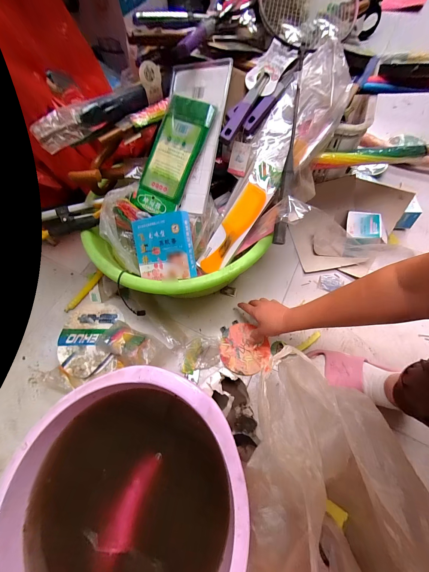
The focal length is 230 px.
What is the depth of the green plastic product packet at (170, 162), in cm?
48.1
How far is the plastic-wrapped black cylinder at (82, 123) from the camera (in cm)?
45.0
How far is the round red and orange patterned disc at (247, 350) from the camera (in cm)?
58.2
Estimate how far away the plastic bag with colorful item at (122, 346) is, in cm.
58.4
